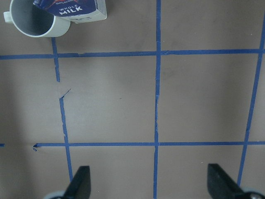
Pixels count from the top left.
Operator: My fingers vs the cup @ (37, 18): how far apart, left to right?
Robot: Left by 0.224 m.
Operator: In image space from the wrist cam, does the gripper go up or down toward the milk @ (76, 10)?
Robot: Up.
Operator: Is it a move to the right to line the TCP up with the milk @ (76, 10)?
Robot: No.
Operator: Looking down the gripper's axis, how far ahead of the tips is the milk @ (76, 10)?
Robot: About 0.159 m.
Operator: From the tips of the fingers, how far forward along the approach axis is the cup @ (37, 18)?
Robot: About 0.282 m.
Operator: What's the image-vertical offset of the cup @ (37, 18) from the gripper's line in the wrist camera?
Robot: Up by 0.211 m.
